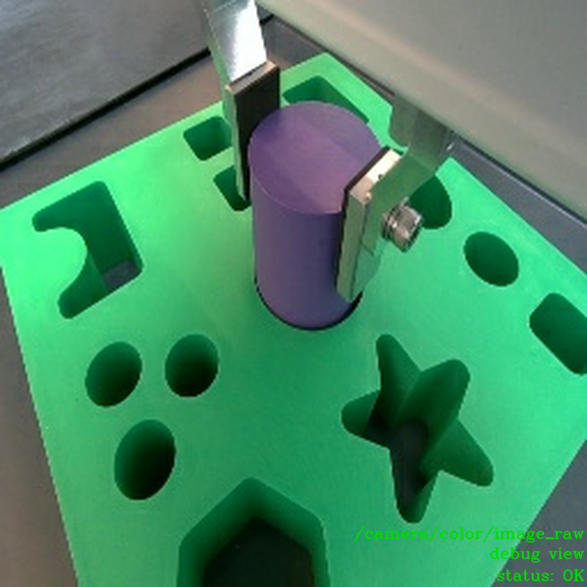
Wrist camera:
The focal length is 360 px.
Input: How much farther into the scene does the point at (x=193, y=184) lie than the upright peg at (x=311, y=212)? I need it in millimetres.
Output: approximately 77mm
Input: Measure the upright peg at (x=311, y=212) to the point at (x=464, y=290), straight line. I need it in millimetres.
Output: approximately 91mm
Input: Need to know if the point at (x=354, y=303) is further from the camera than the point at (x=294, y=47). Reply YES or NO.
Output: NO
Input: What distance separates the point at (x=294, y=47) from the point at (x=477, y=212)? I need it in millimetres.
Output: approximately 251mm
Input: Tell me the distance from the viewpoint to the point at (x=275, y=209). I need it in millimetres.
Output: approximately 123mm
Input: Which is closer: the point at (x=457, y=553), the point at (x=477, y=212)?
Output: the point at (x=457, y=553)
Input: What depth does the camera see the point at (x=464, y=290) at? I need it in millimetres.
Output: approximately 167mm
